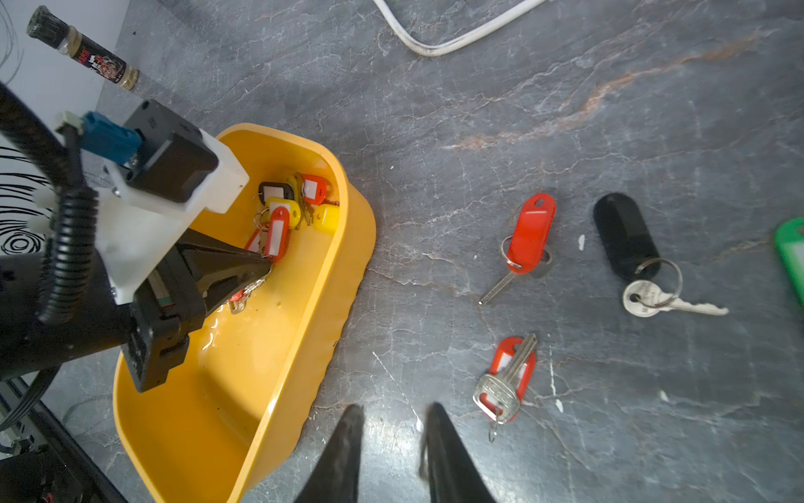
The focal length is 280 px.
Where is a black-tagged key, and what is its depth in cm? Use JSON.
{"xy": [624, 233], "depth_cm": 15.8}
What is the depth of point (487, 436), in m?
0.171
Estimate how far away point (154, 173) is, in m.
0.129
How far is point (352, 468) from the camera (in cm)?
7.3
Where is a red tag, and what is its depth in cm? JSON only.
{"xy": [534, 222], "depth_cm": 17.2}
